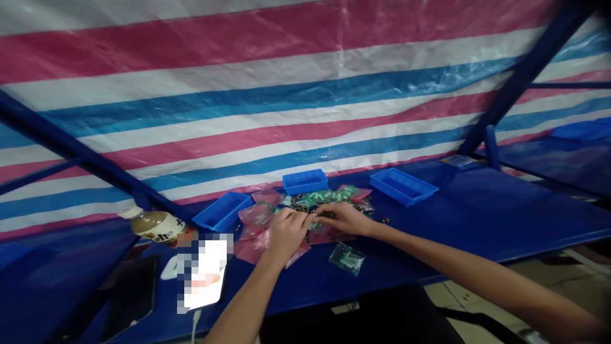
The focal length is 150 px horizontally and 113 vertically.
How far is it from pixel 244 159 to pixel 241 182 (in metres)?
0.116

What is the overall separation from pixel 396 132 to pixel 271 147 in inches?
17.10

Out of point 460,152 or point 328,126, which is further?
point 460,152

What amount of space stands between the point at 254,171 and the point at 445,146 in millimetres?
731

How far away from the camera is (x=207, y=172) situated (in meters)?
0.506

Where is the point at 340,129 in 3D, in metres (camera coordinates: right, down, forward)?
(0.115, -0.183, 0.478)

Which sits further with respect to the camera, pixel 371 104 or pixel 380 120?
pixel 380 120

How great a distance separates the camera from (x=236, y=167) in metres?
0.518

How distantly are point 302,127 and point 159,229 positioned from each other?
493 mm

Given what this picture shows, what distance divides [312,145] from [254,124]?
0.206 metres

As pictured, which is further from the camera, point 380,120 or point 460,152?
point 460,152

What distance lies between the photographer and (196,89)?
0.347 m

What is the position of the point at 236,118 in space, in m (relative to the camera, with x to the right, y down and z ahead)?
(-0.193, -0.204, 0.422)

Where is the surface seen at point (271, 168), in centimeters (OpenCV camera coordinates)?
(-12.4, -2.2, 55.8)

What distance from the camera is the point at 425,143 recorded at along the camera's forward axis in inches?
21.37

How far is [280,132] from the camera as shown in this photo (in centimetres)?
47.5

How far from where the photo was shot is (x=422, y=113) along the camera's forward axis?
479mm

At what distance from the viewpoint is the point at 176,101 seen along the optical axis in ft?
1.190

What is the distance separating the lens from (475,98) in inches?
17.64

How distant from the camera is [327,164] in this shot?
0.578m

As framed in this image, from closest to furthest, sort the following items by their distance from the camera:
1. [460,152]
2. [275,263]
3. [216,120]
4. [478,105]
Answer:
[275,263] < [216,120] < [478,105] < [460,152]

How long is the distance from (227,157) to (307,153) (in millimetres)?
271

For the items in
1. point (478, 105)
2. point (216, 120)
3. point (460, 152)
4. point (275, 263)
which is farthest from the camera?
point (460, 152)
